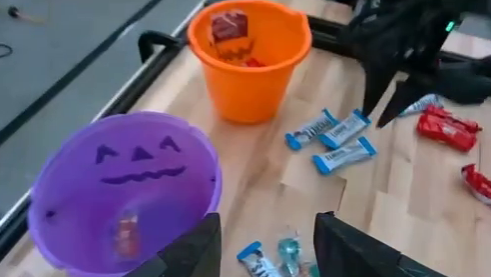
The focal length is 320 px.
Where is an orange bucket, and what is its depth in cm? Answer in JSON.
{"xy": [248, 33], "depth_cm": 51.5}
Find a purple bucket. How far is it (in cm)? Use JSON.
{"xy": [131, 175], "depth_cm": 41.0}
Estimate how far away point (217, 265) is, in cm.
9.4
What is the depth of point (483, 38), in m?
0.668
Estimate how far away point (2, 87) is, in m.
1.744
